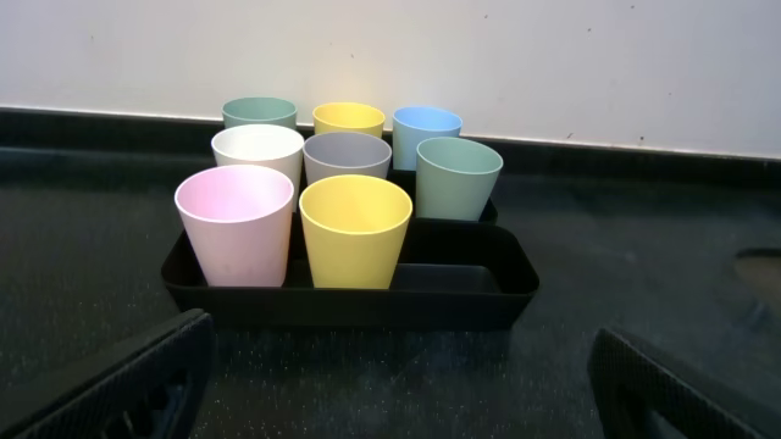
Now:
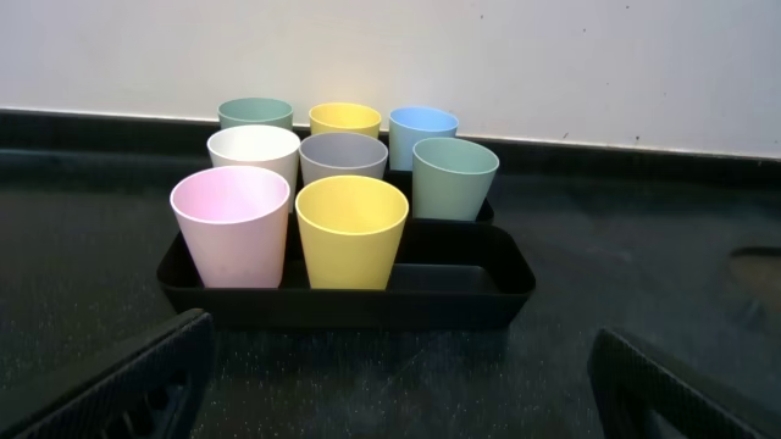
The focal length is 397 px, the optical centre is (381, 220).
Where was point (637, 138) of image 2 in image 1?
[641, 138]
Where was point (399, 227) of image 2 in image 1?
[403, 227]
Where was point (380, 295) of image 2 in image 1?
[383, 295]
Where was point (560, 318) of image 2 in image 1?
[564, 319]
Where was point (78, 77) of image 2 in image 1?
[83, 76]
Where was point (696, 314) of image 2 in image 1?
[700, 315]
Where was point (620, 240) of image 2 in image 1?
[624, 241]
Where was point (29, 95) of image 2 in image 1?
[35, 94]
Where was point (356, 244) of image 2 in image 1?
[360, 243]
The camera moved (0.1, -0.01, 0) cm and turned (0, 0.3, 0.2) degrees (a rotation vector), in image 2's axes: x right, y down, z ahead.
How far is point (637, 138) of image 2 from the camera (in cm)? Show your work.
In image 1: (641, 138)
Lens distortion: small
With the camera's turn undone = (641, 138) rotated by (0, -0.3, -0.2) degrees = (638, 137)
Shift in x = 638 - 637 = 1 px, too small to triangulate
Estimated depth ~ 52.0 cm
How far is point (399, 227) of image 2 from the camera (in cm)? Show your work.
In image 1: (403, 227)
Lens distortion: small
With the camera's turn undone = (403, 227) rotated by (0, -0.3, -0.2) degrees = (401, 227)
Shift in x = 401 - 399 = 2 px, too small to triangulate
Estimated depth ~ 24.8 cm
